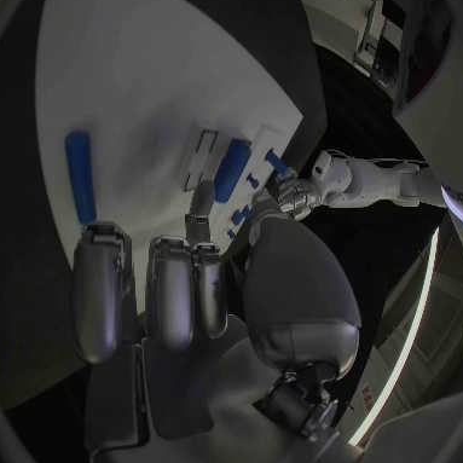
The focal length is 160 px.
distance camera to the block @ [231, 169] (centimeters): 16
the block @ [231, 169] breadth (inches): 1
